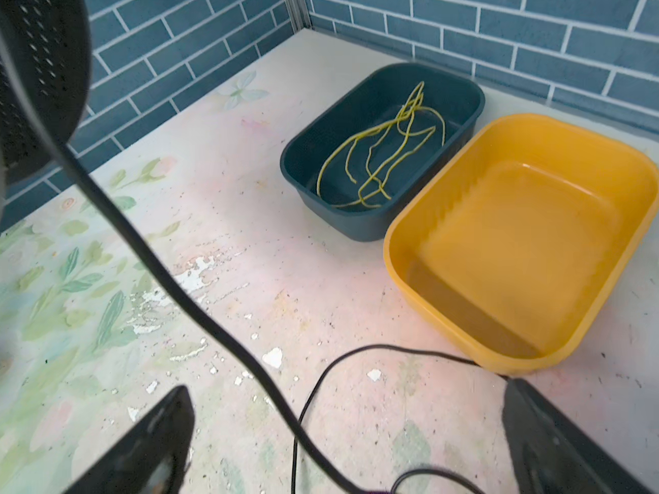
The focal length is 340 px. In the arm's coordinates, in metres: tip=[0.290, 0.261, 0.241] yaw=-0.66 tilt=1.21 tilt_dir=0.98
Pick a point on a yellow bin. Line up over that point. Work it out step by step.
Yellow bin: at (510, 247)
Where the gripper would land: (396, 484)
Error right in the image ~ 0.138 m
Error up in the image ~ 0.177 m
Image right, in the arm's axes = (cos(yaw), sin(yaw)) = (cos(-0.66), sin(-0.66)) = (0.790, -0.613)
Image up, in the arm's axes = (-sin(yaw), cos(yaw)) = (0.613, 0.790)
Move = error right * image right + error up * image up = 0.138 * (0.790, -0.613) + 0.177 * (0.613, 0.790) = (0.218, 0.055) m
New position = tip + move = (0.290, 0.261) + (0.218, 0.055) = (0.508, 0.316) m
Distance to move = sqrt(0.218**2 + 0.055**2) = 0.225 m
Lined up before moving (within 0.02 m)? 0.225 >= 0.02, so no
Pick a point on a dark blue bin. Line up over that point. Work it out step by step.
Dark blue bin: at (371, 105)
Where the gripper would land: (396, 484)
Error right in the image ~ 0.015 m, after correcting for the viewing angle (in raw pixels, the point is left of the landing spot)
Error up in the image ~ 0.404 m
Image right, in the arm's axes = (cos(yaw), sin(yaw)) = (cos(-0.66), sin(-0.66)) = (0.790, -0.613)
Image up, in the arm's axes = (-sin(yaw), cos(yaw)) = (0.613, 0.790)
Move = error right * image right + error up * image up = 0.015 * (0.790, -0.613) + 0.404 * (0.613, 0.790) = (0.260, 0.310) m
New position = tip + move = (0.290, 0.261) + (0.260, 0.310) = (0.550, 0.571) m
Distance to move = sqrt(0.260**2 + 0.310**2) = 0.405 m
Lined up before moving (within 0.02 m)? 0.405 >= 0.02, so no
